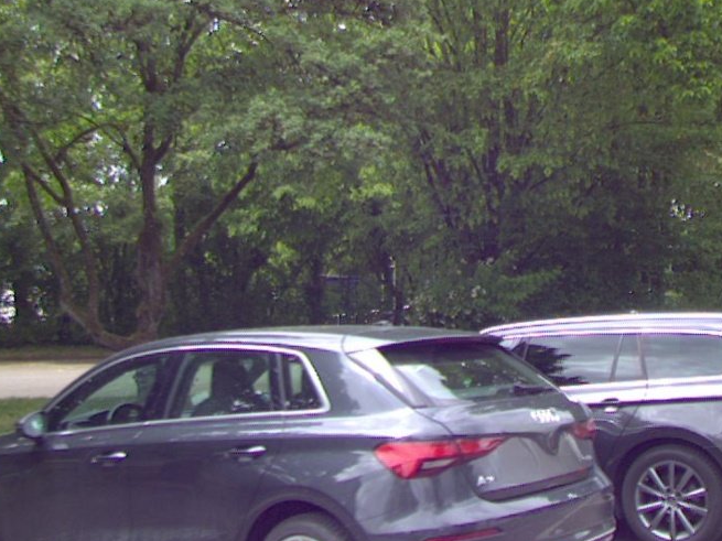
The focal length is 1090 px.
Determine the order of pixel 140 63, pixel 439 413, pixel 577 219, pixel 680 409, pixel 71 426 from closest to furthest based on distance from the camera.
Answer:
1. pixel 439 413
2. pixel 71 426
3. pixel 680 409
4. pixel 140 63
5. pixel 577 219

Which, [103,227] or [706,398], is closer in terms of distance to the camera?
[706,398]

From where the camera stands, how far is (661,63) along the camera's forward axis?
16.0 meters

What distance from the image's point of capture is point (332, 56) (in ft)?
46.9

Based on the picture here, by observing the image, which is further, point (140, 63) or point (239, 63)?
point (140, 63)

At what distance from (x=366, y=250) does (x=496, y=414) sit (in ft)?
96.4

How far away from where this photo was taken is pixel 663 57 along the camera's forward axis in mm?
13781

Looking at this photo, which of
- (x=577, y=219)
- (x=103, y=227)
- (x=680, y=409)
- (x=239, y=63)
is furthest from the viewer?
(x=103, y=227)

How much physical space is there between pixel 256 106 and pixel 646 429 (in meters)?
8.24

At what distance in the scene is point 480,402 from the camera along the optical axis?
15.2ft

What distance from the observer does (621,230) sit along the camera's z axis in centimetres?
2083

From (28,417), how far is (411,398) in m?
2.12

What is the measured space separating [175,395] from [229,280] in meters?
31.6

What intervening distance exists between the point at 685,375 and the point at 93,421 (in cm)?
357

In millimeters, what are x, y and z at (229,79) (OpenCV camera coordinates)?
(-1766, -2495, 14956)

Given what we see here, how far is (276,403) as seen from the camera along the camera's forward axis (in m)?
4.84

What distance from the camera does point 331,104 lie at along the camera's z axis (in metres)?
14.6

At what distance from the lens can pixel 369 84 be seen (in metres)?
14.5

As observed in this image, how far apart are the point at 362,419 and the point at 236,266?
32122 mm

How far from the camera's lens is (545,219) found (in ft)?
63.7

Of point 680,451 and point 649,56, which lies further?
point 649,56

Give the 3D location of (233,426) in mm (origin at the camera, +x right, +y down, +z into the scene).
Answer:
(-574, 679, 4952)

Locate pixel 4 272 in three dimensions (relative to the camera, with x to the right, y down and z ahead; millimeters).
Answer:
(-11043, 79, 34382)
